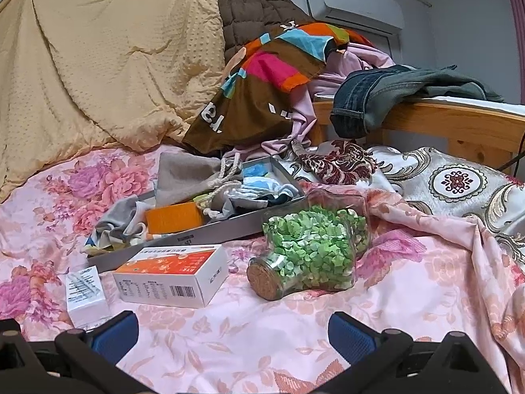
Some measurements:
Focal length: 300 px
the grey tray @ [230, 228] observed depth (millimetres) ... 425
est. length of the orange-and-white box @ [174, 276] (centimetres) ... 14.8
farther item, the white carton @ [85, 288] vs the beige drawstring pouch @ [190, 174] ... beige drawstring pouch
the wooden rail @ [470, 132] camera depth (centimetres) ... 32.8
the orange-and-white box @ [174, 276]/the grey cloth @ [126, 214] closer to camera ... orange-and-white box
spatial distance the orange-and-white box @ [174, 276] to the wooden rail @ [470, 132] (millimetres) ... 482
